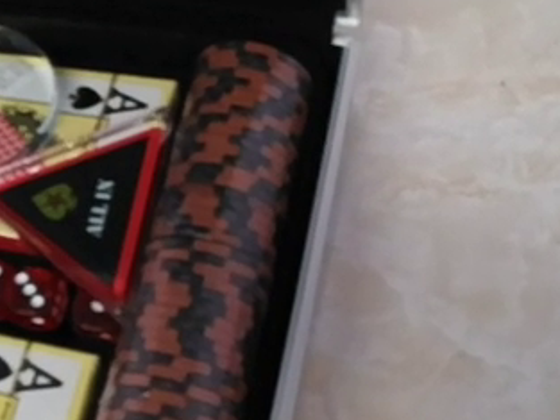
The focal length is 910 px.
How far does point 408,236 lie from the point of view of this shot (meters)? 0.299 m or so.
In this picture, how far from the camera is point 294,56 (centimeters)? Roughly 29.1 cm.
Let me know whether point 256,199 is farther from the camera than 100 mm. Yes.
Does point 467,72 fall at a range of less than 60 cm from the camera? Yes.
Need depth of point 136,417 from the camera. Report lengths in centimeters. About 22.9 cm.
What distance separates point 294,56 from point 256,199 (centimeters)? Around 5.6 cm, point to point.
